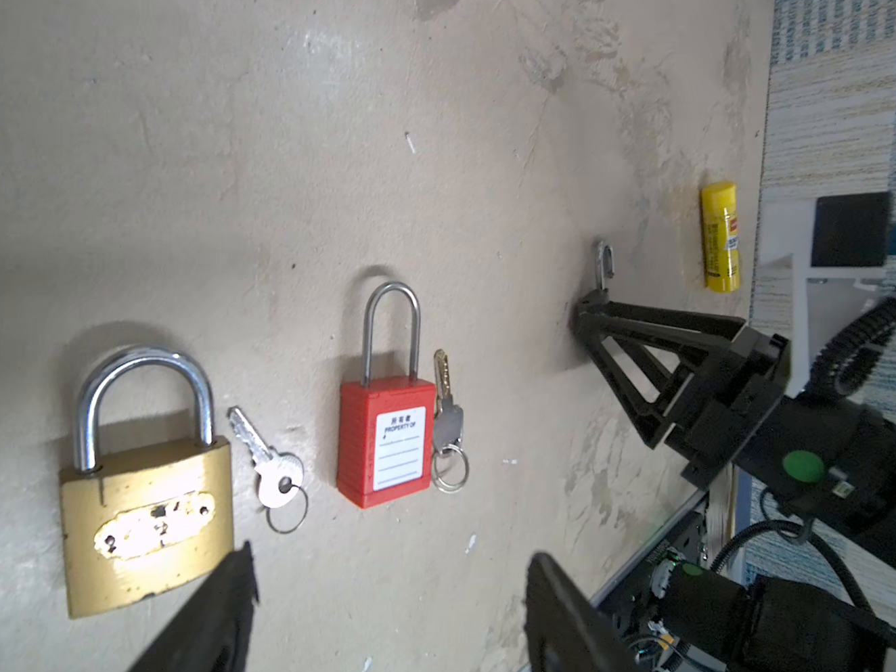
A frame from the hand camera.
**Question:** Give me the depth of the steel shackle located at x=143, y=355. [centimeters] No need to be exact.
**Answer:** Maybe 14 centimeters.

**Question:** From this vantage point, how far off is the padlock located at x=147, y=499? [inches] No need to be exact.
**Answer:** 5 inches or so.

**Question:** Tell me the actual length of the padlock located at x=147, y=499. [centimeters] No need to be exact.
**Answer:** Best guess, 7 centimeters.

